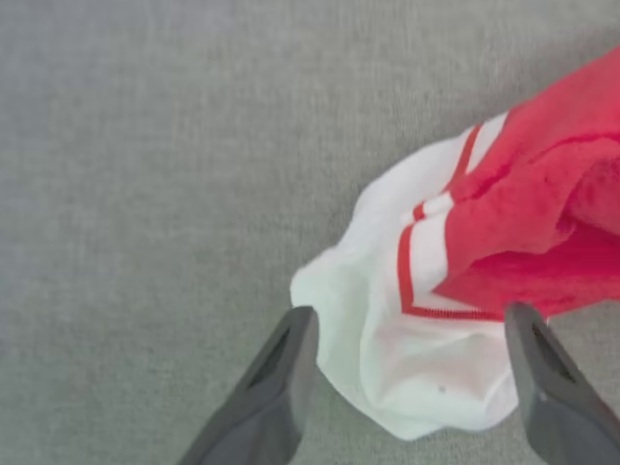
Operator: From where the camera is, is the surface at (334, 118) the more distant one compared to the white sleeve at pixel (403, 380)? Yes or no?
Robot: yes
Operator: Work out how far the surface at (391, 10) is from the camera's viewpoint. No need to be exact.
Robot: approximately 20cm
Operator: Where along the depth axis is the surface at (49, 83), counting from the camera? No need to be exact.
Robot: approximately 22cm
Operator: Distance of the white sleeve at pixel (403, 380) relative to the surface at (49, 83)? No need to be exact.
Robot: approximately 18cm
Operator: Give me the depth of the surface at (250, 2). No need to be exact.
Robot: approximately 21cm
